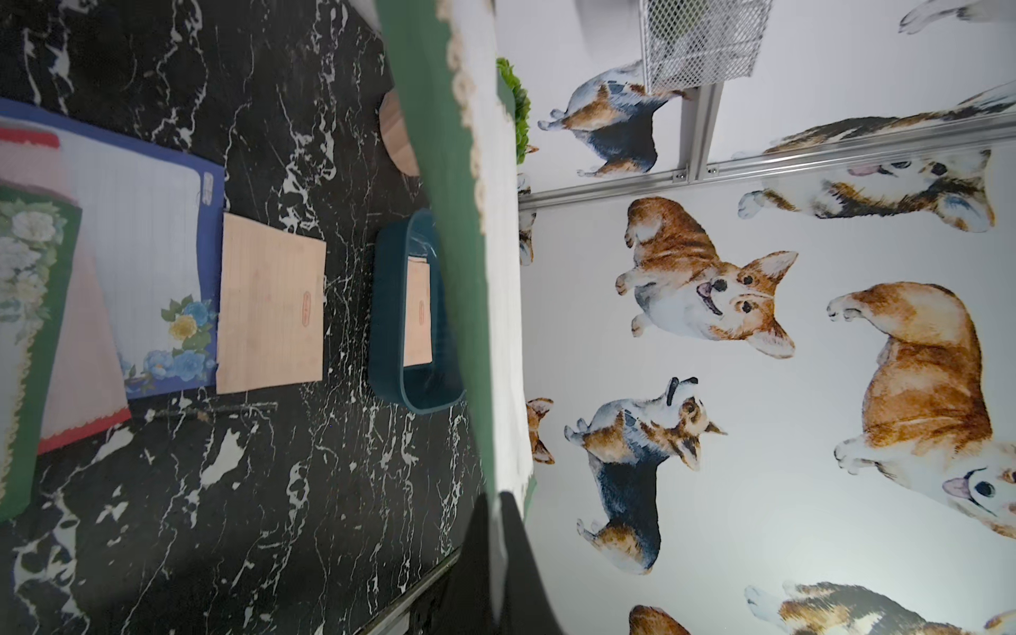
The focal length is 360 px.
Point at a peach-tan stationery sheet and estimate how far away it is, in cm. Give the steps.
Location: (273, 263)
Endpoints: (220, 303), (322, 307)
Apparent size = √((322 − 220)² + (307 − 303)²) = 102 px
Real size ≈ 9.3 cm
Depth = focal length × real size ÷ apparent size = 360 × 9.3 ÷ 102 = 32.8 cm
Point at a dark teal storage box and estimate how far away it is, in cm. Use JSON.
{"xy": [425, 387], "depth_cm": 53.2}
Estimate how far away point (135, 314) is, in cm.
24.2
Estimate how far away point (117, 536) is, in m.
0.24
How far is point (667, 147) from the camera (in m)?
0.74
